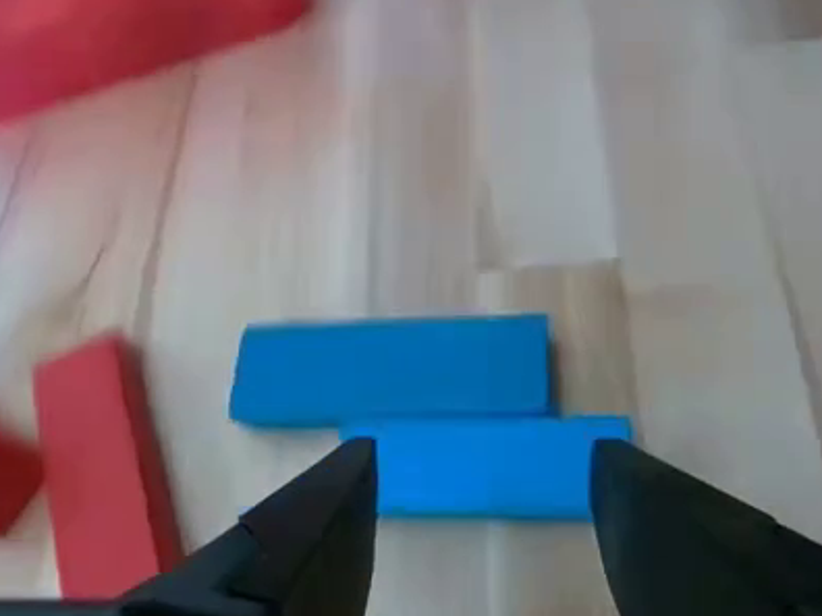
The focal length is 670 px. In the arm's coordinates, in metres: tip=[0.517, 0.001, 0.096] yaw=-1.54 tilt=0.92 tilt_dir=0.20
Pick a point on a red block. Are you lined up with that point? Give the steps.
Red block: pixel (111, 505)
Where the gripper would land if lowered vertically: (531, 579)
Error right in the image ≈ -0.111 m
Error up in the image ≈ 0.020 m
Image right, in the arm's axes = (cos(yaw), sin(yaw)) = (cos(-1.54), sin(-1.54)) = (0.031, -1.000)
Image up, in the arm's axes = (-sin(yaw), cos(yaw)) = (1.000, 0.031)
Move = error right · image right + error up · image up = -0.111 · (0.031, -1.000) + 0.020 · (1.000, 0.031) = (0.017, 0.112) m
New position = tip + move = (0.517, 0.001) + (0.017, 0.112) = (0.534, 0.113) m
Distance to move = √(0.017² + 0.112²) = 0.113 m
Lined up (within 0.02 m)? 0.113 ≥ 0.02, so no
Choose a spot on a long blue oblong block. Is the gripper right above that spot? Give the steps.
Long blue oblong block: pixel (501, 469)
Where the gripper would land if lowered vertically: (531, 579)
Error right in the image ≈ -0.004 m
Error up in the image ≈ 0.023 m
Image right, in the arm's axes = (cos(yaw), sin(yaw)) = (cos(-1.54), sin(-1.54)) = (0.031, -1.000)
Image up, in the arm's axes = (-sin(yaw), cos(yaw)) = (1.000, 0.031)
Move = error right · image right + error up · image up = -0.004 · (0.031, -1.000) + 0.023 · (1.000, 0.031) = (0.023, 0.005) m
New position = tip + move = (0.517, 0.001) + (0.023, 0.005) = (0.540, 0.006) m
Distance to move = √(0.023² + 0.005²) = 0.024 m
Lined up (within 0.02 m)? 0.024 ≥ 0.02, so no
